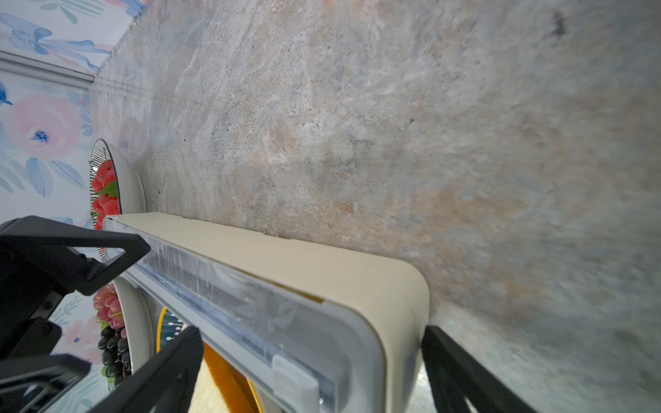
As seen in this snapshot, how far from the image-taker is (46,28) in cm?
40.5

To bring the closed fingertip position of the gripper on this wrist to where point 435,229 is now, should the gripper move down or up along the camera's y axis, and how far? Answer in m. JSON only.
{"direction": "up", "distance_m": 0.040}

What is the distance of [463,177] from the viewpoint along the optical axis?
104 millimetres

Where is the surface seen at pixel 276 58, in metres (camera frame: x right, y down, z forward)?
(-0.030, -0.101, 0.169)

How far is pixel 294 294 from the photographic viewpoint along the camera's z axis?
0.288 feet

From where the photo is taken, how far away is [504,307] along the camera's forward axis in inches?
3.87

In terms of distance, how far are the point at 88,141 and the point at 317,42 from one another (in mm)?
760

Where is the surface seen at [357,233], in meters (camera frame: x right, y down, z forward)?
(0.024, 0.015, 0.139)

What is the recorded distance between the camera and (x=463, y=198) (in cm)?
10.5

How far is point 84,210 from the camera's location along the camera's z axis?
0.611 m

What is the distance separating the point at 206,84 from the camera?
0.227 meters

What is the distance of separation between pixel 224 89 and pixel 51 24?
1.506 feet

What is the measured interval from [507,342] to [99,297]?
0.540m

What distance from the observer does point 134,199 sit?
33.0 cm

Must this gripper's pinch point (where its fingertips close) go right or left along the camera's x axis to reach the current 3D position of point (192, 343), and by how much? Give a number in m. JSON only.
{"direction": "left", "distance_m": 0.045}

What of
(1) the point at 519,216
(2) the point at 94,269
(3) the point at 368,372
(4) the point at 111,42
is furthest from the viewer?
(4) the point at 111,42

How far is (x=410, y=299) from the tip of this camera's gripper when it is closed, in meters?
0.041

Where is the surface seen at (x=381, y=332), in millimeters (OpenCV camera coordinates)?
(20, 37, 72)

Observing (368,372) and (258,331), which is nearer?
(368,372)

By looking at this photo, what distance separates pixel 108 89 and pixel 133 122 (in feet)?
0.519

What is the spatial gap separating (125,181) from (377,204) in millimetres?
356

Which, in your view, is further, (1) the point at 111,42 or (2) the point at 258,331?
(1) the point at 111,42

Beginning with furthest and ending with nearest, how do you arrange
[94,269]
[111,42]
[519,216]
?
[111,42]
[94,269]
[519,216]

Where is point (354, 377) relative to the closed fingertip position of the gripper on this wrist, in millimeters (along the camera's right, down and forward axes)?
(11, 0, -22)

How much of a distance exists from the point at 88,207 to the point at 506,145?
0.865 meters

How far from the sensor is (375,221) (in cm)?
13.1

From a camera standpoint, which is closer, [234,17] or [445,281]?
[445,281]
